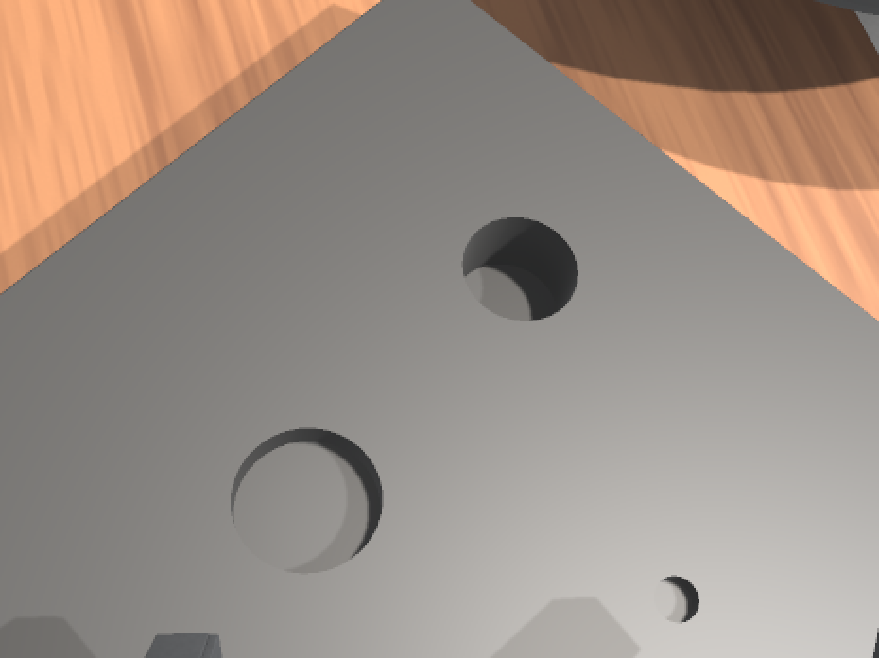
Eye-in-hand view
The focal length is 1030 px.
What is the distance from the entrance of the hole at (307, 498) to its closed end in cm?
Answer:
0.7 centimetres
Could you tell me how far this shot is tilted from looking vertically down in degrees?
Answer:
26 degrees
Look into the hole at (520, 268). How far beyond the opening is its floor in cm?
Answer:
1.9 centimetres
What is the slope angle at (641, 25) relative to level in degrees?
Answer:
0 degrees
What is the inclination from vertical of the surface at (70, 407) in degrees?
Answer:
90 degrees
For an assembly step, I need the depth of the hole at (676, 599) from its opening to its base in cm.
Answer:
0.4 centimetres
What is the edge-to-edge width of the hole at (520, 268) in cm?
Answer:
2.2 centimetres
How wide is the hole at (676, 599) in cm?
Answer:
0.8 centimetres
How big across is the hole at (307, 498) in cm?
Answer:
2.5 centimetres
